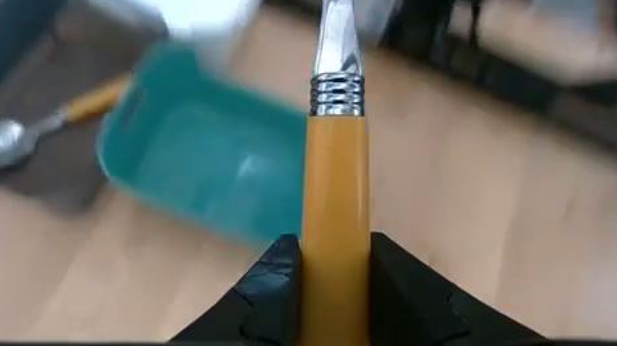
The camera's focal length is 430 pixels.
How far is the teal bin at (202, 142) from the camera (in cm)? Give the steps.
True size: about 13.5 cm
Edge pixels: (180, 215), (251, 90)
Size in pixels = sqrt((251 - 180)^2 + (215 - 90)^2) = 144 px
Depth = focal length * true size / size in pixels = 430 * 13.5 / 144 = 40.3 cm
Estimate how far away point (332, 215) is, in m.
0.091
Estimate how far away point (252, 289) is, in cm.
7.4
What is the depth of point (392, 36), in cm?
50.2
